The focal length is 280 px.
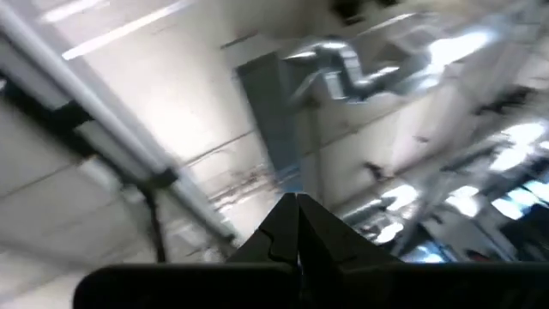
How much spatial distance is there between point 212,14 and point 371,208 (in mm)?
3410

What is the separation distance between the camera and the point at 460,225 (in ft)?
14.213

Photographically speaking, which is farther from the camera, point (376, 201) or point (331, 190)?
point (376, 201)

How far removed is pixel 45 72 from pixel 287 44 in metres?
1.353

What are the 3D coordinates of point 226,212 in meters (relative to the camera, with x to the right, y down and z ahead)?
(-0.514, 0.627, 3.081)

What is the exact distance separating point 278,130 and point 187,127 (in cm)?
70.6

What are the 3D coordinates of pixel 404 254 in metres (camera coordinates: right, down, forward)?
(2.360, 1.764, 4.944)

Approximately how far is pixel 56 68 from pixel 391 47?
2083 mm

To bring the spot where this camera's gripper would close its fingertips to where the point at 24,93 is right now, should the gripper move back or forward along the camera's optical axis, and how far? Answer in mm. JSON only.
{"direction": "forward", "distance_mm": 920}

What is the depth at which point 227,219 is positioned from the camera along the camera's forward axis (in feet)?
10.382

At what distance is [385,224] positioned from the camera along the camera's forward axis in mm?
4300

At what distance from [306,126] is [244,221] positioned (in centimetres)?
138.6

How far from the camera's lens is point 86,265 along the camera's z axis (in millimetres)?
2898

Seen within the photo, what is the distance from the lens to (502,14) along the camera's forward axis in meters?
2.212

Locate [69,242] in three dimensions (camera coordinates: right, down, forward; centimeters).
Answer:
(-190.5, 81.2, 258.1)

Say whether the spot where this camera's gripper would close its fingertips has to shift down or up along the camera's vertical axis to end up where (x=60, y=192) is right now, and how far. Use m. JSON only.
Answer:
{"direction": "down", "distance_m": 0.274}

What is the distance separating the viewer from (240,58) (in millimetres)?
1747

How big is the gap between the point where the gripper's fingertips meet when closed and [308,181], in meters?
3.264

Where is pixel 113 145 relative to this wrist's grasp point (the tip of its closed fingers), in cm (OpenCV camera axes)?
(-76.8, -6.8, 121.1)

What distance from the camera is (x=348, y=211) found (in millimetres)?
3996

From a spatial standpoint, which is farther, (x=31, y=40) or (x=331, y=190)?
(x=331, y=190)

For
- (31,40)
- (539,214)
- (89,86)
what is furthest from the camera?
(539,214)

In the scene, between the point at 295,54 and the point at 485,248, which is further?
the point at 485,248

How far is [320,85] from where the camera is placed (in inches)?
95.07

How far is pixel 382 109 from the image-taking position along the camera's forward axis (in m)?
2.884

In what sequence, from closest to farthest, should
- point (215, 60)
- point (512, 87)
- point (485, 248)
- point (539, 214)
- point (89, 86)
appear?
point (89, 86) → point (215, 60) → point (512, 87) → point (539, 214) → point (485, 248)

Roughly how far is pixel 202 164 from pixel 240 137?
0.430 meters
